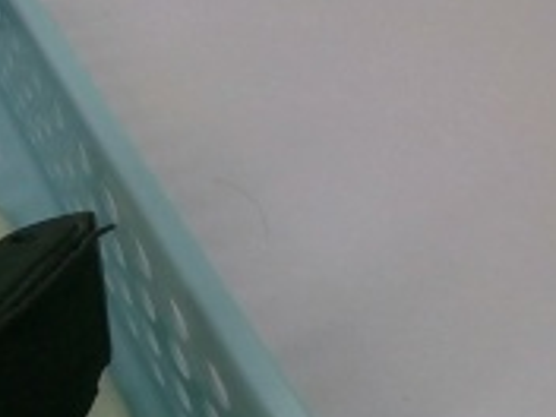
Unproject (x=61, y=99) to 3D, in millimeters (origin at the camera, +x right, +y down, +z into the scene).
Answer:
(-46, -23, 151)

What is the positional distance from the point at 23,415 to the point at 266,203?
159mm

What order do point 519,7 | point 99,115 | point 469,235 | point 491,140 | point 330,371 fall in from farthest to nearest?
point 519,7 > point 491,140 > point 469,235 > point 330,371 > point 99,115

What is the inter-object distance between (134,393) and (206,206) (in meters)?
0.067

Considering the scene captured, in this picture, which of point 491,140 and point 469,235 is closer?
point 469,235

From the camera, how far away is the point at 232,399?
115 mm

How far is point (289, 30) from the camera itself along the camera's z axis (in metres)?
0.286

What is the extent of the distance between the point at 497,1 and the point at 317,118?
115 millimetres

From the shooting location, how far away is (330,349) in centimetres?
19.8

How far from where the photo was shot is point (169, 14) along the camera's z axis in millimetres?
290

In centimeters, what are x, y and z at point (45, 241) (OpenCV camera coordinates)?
(-2.7, 0.4, 8.4)

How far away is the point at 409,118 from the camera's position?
0.256 m

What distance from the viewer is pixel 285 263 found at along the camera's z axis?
0.215 metres

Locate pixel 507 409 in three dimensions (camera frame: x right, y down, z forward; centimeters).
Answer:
(6.4, 5.6, 18.7)

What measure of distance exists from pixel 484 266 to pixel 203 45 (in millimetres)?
142

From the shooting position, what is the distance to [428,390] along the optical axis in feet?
0.625

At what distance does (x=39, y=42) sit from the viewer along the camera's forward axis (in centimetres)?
15.0

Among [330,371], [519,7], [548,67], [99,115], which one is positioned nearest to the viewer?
[99,115]

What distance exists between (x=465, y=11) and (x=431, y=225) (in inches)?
4.84

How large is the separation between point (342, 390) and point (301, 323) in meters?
0.023

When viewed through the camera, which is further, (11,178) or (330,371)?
(11,178)

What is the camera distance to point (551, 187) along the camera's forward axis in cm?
23.6
